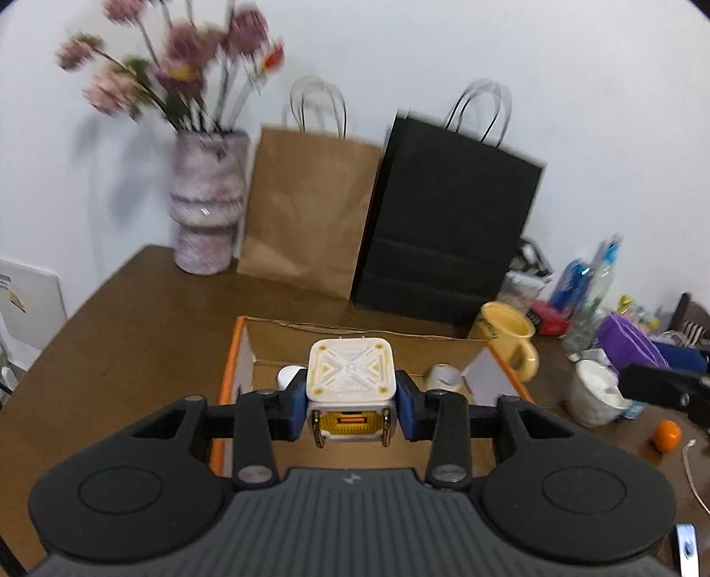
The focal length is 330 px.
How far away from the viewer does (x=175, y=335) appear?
0.396m

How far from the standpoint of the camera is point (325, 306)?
0.548 metres

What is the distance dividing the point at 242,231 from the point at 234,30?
1.231 ft

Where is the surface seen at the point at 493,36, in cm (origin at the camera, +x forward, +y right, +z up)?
(42.9, 25.7, 47.6)

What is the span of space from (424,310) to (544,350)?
278mm

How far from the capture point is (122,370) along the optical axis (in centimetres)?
31.7

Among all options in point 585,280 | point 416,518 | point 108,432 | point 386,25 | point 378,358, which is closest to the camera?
point 416,518

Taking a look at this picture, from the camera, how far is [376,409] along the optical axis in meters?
0.128

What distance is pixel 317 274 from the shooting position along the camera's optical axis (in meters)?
0.567

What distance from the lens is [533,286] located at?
57.1 centimetres

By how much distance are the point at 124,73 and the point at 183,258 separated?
329mm

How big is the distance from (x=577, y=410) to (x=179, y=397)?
559 millimetres

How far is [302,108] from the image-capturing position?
0.500m

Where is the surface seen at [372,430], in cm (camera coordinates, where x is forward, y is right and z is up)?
(13.4, 0.8, -5.8)

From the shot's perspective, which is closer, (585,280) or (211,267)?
(211,267)

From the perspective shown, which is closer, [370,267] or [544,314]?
[370,267]

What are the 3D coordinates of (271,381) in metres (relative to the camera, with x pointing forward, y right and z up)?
(0.374, -0.097, -0.100)

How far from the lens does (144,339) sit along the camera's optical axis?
37.1 centimetres

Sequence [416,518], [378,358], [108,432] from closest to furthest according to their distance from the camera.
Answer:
[416,518]
[378,358]
[108,432]

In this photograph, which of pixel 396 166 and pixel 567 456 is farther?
pixel 396 166

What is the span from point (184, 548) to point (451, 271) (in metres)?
0.554

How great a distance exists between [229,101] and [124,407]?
50.6 cm

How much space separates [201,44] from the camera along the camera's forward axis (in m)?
0.274
